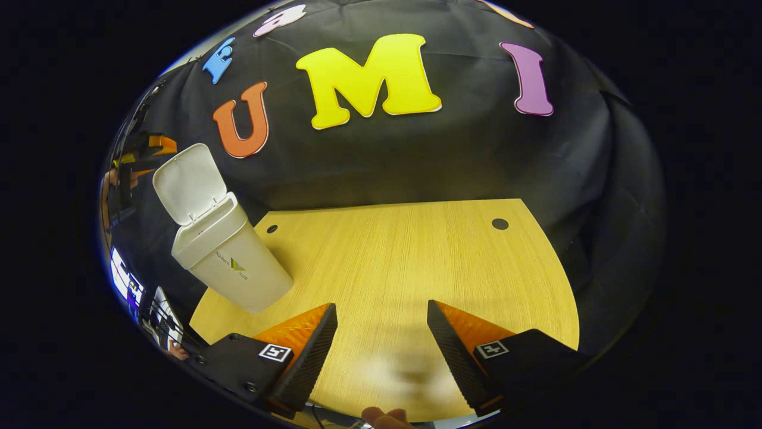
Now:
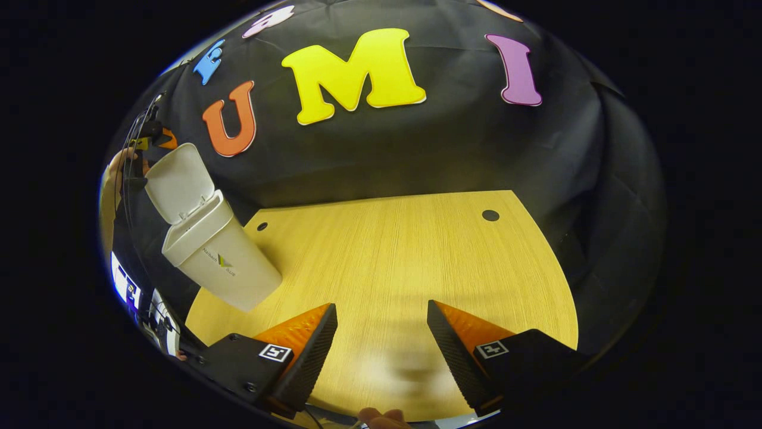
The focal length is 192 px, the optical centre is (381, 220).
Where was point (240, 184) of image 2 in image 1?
[251, 186]
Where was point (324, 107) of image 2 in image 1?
[339, 112]
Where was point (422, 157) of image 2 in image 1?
[435, 164]
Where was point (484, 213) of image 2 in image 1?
[494, 221]
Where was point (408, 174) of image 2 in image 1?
[421, 181]
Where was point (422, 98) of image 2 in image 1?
[438, 106]
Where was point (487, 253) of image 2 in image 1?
[496, 261]
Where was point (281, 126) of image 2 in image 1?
[295, 129]
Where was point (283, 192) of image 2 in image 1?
[295, 195]
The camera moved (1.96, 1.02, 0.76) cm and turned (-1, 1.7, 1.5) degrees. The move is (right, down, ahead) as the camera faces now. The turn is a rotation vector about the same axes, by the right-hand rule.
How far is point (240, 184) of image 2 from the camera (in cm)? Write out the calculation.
In image 1: (251, 186)
Lens distortion: too large to triangulate
Depth ≈ 65.2 cm
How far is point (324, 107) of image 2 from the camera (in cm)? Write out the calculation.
In image 1: (339, 112)
Lens distortion: too large to triangulate
Depth ≈ 42.7 cm
